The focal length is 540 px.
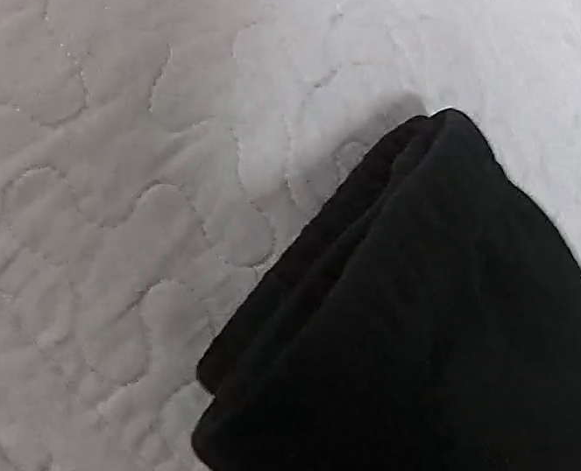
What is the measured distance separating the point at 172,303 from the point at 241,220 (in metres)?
0.028

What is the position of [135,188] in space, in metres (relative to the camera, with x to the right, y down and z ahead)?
(-0.039, -0.012, 0.131)

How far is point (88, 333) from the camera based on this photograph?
0.394ft

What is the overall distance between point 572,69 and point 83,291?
9.85 inches

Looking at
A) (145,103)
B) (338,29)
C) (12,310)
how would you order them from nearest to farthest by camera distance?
(12,310) → (145,103) → (338,29)

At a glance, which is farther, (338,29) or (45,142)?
(338,29)

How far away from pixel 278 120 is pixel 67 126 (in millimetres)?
58

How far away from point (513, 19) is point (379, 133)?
117mm

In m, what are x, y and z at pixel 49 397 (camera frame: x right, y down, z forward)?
(-0.056, 0.034, 0.111)

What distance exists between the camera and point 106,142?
0.130 metres

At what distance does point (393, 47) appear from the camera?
0.180 m

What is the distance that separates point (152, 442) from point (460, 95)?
158 millimetres

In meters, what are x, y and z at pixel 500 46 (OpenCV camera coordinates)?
(0.088, -0.086, 0.215)

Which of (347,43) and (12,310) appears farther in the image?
(347,43)

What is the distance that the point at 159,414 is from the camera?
0.410 ft

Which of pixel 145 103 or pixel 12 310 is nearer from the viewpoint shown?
pixel 12 310

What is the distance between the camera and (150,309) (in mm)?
128

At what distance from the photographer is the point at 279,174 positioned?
0.150 meters

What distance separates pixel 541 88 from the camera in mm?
224

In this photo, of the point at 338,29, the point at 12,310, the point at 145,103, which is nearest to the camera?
the point at 12,310

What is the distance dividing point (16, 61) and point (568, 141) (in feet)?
0.736

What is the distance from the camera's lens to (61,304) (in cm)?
11.7

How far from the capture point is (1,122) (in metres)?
0.117
